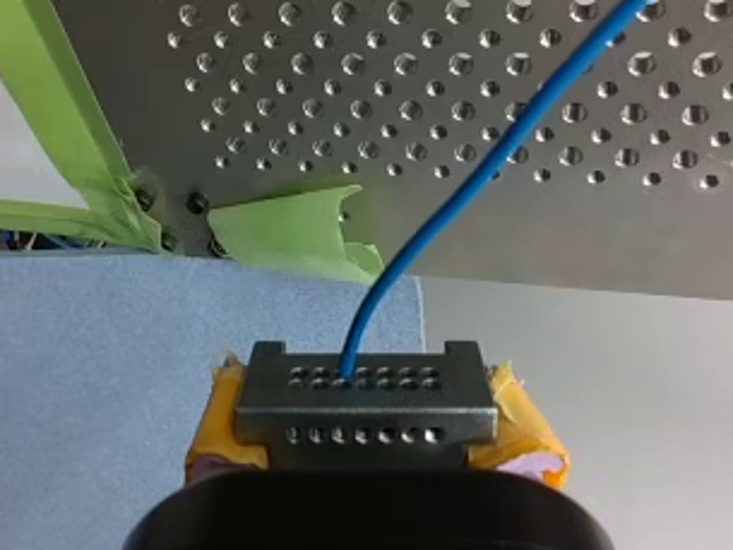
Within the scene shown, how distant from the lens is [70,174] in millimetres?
361

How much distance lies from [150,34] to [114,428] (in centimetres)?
30.4

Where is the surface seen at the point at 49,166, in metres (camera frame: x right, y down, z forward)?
(-0.160, -0.054, 0.364)

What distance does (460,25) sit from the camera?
0.25 m

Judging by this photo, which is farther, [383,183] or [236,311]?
[236,311]

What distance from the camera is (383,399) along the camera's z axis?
114 millimetres

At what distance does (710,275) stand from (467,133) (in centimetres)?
12.4

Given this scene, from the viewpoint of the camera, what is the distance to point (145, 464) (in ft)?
1.71

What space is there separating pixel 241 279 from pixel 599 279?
18.8cm

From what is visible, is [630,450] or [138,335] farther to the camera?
[630,450]

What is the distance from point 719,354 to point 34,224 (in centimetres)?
39.1

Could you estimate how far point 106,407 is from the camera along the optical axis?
481 mm

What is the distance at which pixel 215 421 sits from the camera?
117mm

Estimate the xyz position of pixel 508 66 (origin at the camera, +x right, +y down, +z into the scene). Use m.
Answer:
(0.050, -0.074, 0.260)

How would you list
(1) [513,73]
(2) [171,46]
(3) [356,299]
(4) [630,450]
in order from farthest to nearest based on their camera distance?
(4) [630,450] > (3) [356,299] > (2) [171,46] > (1) [513,73]

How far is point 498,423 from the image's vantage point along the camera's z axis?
118 millimetres

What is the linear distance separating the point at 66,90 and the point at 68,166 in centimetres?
5.1

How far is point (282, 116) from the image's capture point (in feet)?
0.98

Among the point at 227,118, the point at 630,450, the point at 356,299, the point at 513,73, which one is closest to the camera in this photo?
the point at 513,73

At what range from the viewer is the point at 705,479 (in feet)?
1.73

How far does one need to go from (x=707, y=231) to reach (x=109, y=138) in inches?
10.34

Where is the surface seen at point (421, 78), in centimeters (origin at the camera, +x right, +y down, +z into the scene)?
(2.0, -7.3, 27.0)

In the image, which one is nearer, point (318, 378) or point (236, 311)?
point (318, 378)
